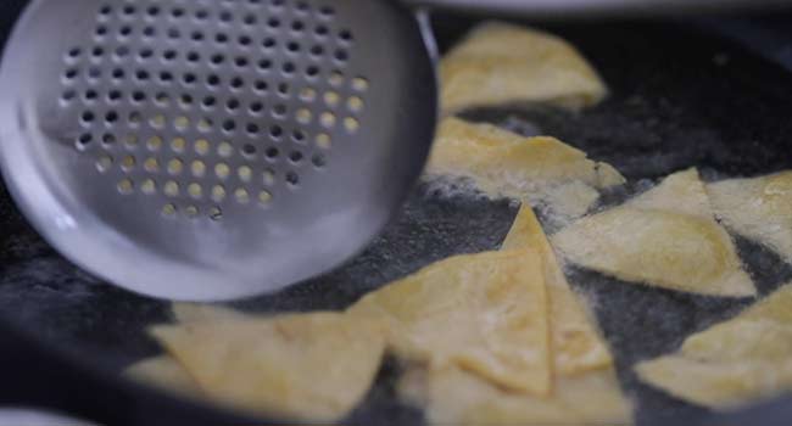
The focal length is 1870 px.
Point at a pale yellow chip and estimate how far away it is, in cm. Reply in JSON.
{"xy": [280, 362], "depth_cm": 51.3}
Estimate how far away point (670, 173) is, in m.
0.621
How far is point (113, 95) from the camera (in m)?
0.543
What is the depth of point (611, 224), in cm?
58.7
